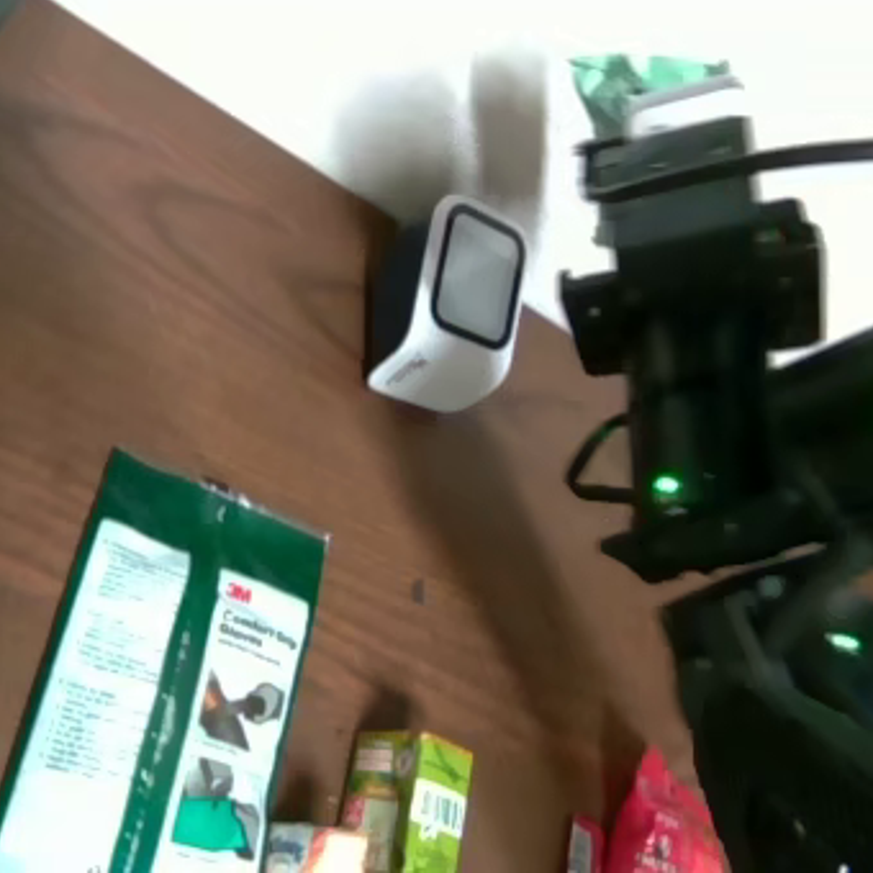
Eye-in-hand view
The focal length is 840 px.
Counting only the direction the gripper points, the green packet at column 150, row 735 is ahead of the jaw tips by 21.3 cm.
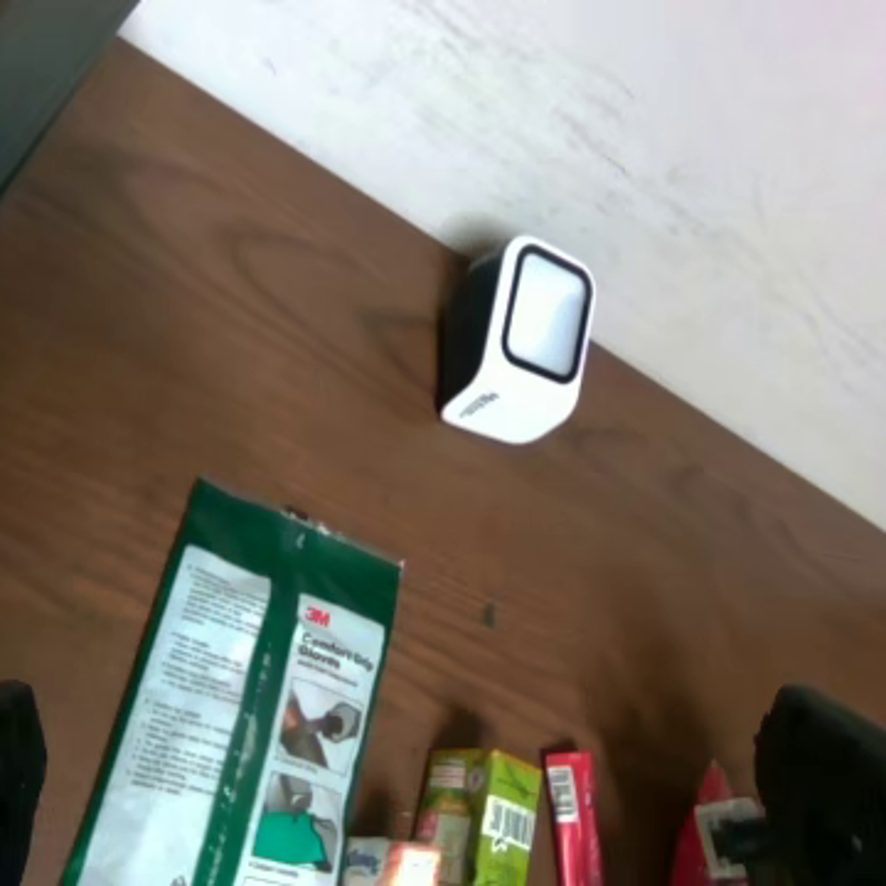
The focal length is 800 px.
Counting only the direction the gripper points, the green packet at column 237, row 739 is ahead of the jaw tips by 21.9 cm.
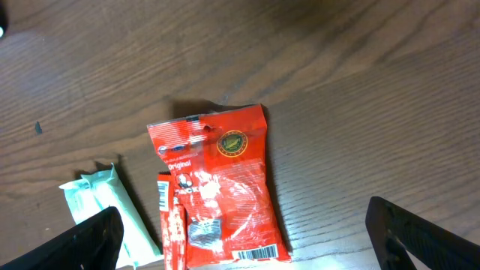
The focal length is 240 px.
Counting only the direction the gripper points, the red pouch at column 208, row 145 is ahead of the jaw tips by 13.4 cm.
